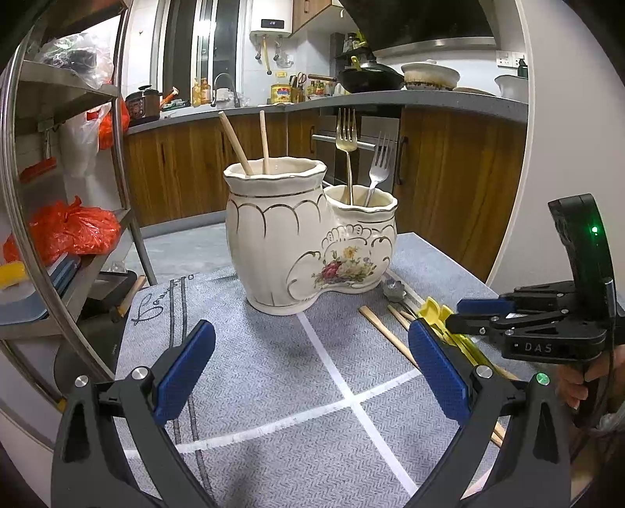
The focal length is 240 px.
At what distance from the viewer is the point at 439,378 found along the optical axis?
74 mm

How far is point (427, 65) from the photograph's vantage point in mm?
593

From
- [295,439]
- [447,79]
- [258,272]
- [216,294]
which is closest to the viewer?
[295,439]

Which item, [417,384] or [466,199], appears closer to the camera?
[417,384]

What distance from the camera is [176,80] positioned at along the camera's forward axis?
4.704 ft

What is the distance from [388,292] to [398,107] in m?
0.655

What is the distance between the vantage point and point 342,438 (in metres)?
0.125

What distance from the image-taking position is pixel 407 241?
356 mm

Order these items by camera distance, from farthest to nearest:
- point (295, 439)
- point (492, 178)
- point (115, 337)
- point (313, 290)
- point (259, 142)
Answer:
1. point (259, 142)
2. point (115, 337)
3. point (492, 178)
4. point (313, 290)
5. point (295, 439)

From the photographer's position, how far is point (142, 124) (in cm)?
105.0

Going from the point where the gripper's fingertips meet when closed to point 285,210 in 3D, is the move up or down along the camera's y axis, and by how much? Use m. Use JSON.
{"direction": "up", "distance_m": 0.067}

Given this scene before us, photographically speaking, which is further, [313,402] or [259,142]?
[259,142]

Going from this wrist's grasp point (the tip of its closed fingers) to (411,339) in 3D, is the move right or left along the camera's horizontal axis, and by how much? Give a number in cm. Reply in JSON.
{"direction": "right", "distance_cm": 5.0}

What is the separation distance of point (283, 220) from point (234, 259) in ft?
0.200

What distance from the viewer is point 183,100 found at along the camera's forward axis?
61.47 inches

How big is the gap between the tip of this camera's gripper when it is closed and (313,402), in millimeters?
72

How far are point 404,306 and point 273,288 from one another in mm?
139

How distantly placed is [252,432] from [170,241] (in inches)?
61.80

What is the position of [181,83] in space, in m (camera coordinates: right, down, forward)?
(-1.117, -1.512, 1.471)

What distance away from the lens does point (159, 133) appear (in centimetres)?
113.4

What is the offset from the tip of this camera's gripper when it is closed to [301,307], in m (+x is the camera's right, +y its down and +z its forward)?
(-0.007, 0.015, 0.099)

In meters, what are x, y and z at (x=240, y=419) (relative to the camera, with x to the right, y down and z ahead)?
(-0.048, 0.112, 0.134)

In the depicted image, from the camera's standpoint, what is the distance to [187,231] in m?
1.533

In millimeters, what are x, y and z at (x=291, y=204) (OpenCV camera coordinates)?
(-12, -37, 169)

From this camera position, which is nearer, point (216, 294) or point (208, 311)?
point (208, 311)

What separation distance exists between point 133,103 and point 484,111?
70.94 inches

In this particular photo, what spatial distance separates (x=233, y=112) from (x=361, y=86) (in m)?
0.798
